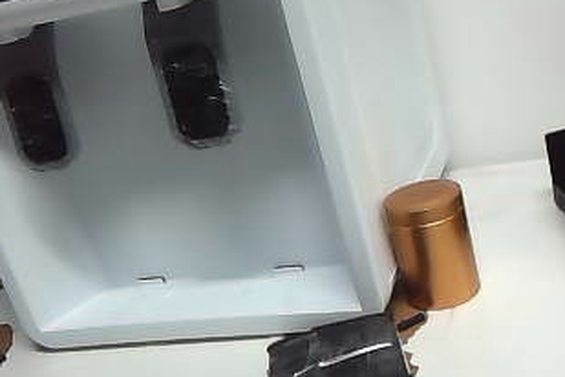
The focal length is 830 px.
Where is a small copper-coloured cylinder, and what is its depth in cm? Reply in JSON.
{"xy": [423, 209], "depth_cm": 45.4}
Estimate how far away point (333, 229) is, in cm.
49.9
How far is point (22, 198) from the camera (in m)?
0.520
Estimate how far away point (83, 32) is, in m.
0.476
